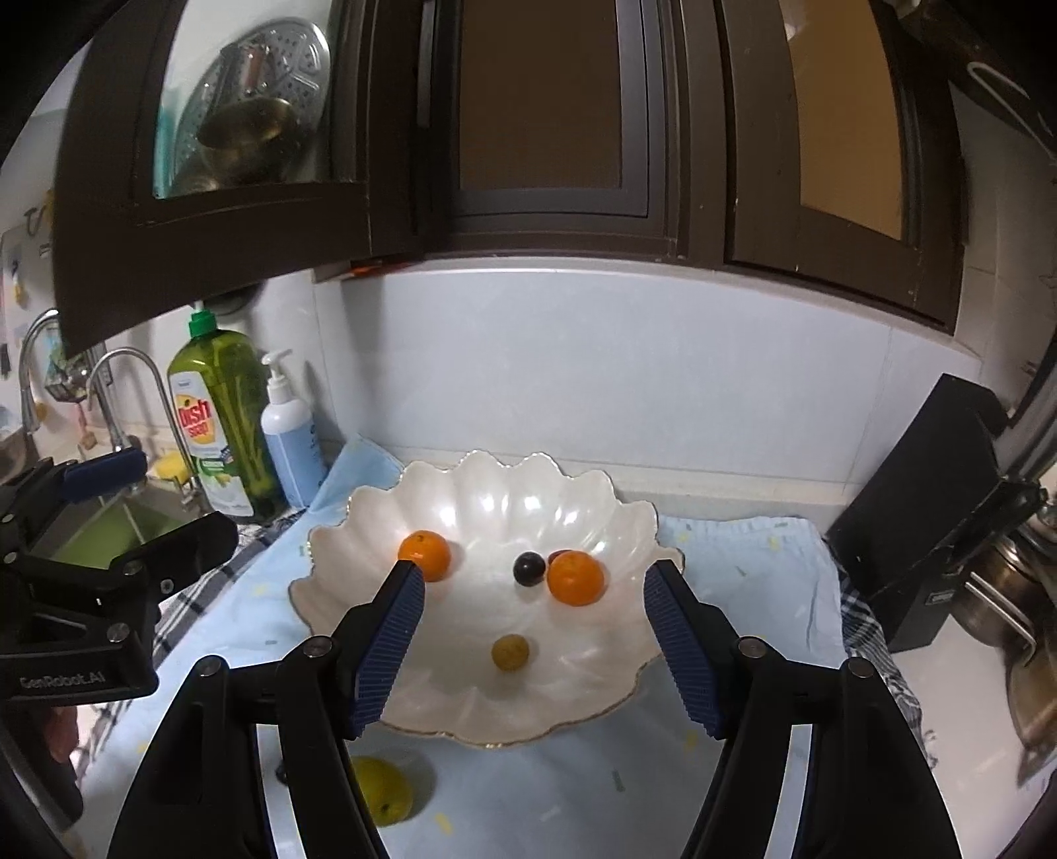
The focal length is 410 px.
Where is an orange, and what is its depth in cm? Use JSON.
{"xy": [574, 573], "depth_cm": 30.3}
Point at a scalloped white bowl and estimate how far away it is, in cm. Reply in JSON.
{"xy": [497, 511], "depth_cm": 39.1}
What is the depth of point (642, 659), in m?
0.217
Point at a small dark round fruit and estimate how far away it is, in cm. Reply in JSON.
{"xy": [530, 567], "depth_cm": 32.5}
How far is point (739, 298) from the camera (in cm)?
29.9
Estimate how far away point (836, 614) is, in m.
0.268
